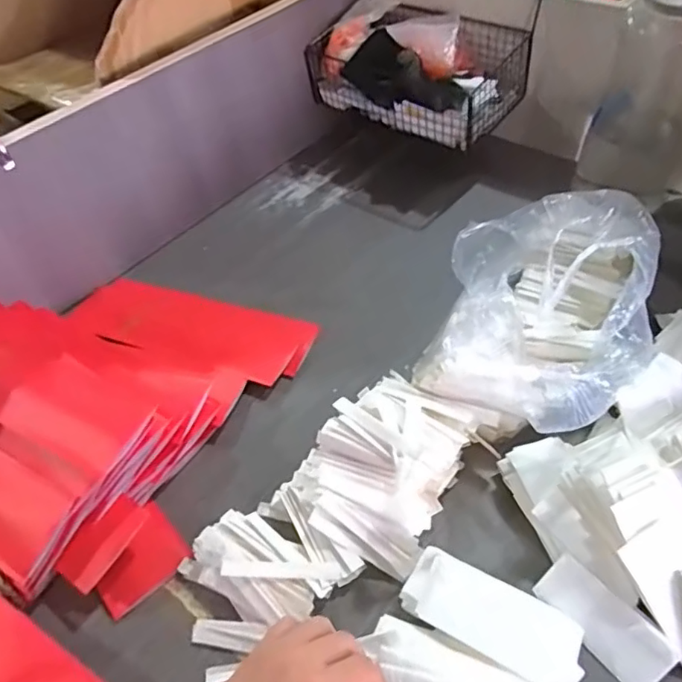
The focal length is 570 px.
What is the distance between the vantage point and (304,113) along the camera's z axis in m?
0.869

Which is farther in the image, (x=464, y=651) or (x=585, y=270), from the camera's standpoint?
(x=585, y=270)

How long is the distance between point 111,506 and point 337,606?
0.675 ft

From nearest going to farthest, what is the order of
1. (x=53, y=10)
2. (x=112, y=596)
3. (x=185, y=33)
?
1. (x=112, y=596)
2. (x=185, y=33)
3. (x=53, y=10)

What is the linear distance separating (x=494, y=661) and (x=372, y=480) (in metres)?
0.159

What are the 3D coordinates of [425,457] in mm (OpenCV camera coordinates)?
(69, 95, 460)

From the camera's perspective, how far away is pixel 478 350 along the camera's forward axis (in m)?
0.498

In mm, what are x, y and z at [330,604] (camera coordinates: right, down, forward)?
(-8, 211, 448)

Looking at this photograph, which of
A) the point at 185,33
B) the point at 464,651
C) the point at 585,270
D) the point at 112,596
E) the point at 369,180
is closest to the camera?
the point at 464,651

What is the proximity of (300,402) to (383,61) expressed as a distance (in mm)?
509

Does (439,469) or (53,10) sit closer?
(439,469)

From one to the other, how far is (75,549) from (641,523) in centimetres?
44.0

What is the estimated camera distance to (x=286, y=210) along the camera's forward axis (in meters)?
0.800

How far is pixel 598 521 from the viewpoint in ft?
1.394

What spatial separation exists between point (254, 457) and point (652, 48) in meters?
0.607

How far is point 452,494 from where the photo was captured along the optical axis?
1.660 feet

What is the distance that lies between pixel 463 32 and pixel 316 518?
0.680 meters

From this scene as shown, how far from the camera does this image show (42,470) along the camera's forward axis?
0.480m

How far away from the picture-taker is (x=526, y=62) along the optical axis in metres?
0.765

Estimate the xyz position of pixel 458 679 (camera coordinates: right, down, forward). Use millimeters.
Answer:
(78, 225, 370)

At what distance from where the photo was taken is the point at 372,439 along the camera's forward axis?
0.481 metres

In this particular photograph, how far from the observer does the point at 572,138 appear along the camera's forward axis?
2.754 ft
